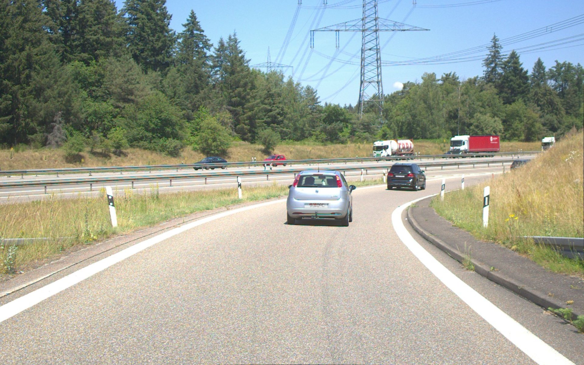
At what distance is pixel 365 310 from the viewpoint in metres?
11.6

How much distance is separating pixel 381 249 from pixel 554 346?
11.0 metres

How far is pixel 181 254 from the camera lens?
17981 millimetres

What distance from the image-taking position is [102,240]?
20751mm

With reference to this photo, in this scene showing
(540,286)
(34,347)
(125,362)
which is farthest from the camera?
(540,286)

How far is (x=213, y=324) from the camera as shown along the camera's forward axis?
10317mm

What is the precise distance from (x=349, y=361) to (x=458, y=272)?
25.6 feet

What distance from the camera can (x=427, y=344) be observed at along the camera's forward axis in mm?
9349

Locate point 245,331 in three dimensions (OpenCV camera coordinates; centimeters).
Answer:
(-42, 145, 992)

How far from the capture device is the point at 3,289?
42.7ft

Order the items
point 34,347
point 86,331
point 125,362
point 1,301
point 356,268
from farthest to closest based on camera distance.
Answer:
point 356,268 > point 1,301 > point 86,331 > point 34,347 > point 125,362

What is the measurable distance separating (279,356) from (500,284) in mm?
6671

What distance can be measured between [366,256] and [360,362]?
10132 mm

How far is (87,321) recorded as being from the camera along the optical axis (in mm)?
10440

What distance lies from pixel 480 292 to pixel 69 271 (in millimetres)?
5842

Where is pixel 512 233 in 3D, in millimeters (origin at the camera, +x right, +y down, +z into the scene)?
(4056, 996, 18982)

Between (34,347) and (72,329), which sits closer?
(34,347)

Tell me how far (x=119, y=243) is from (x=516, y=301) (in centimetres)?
964

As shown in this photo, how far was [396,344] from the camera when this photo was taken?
937 centimetres

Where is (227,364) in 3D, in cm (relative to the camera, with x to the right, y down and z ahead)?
(-50, 145, 820)

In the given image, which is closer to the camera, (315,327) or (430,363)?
(430,363)

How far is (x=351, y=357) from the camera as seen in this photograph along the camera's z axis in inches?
341

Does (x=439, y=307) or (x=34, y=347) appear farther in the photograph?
(x=439, y=307)
